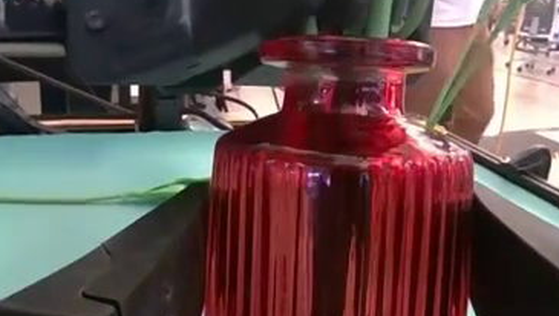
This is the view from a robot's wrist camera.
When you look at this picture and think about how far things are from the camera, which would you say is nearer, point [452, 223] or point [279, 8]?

Comparing how far point [452, 223] and point [279, 8] are from the camera, the nearer is point [452, 223].

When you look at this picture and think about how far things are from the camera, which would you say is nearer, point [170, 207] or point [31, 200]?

Comparing how far point [170, 207] and point [31, 200] are from the camera, the nearer is point [170, 207].

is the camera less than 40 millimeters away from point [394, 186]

Nope

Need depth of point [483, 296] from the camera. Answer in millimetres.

Measured from the camera, point [483, 296] is 94 millimeters away.

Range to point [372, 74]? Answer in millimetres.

In this image, the depth of point [372, 74] is roughly 94 millimeters.

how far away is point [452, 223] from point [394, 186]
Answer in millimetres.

In the real scene, point [394, 186] and point [452, 223] are separated by 15 millimeters, point to point.

